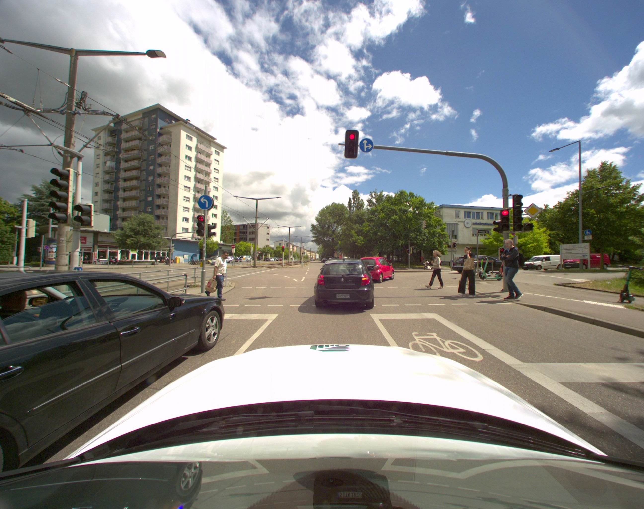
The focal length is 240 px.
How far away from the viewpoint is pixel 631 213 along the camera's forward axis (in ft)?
58.7

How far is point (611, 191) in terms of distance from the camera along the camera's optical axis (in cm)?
1955

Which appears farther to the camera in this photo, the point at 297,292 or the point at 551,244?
the point at 551,244

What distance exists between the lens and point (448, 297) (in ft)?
27.1

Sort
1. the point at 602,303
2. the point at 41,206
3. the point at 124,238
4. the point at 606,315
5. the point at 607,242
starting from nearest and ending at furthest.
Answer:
the point at 606,315, the point at 602,303, the point at 607,242, the point at 124,238, the point at 41,206

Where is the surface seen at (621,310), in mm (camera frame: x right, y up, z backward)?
(7464, -1441, -6092)

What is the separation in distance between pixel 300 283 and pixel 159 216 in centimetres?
6770

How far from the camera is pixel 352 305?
6.94 m

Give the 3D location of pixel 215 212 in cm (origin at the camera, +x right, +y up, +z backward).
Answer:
(-3370, 1210, -7290)

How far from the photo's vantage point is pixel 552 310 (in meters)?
6.10

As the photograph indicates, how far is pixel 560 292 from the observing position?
946 cm

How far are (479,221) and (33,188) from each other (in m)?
93.0

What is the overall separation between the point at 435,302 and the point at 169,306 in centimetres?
708

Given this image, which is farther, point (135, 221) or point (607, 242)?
point (135, 221)

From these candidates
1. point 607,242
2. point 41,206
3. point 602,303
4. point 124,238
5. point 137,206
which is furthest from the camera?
point 137,206

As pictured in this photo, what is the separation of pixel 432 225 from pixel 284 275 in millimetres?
26217

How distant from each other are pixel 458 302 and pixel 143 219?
51.3 metres

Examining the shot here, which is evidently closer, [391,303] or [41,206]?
[391,303]

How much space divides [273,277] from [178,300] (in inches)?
572

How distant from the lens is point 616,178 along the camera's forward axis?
721 inches

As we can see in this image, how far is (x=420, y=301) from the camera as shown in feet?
25.2

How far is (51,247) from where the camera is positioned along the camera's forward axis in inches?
1358

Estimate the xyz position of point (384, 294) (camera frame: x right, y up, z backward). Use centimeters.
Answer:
(222, -156, -918)
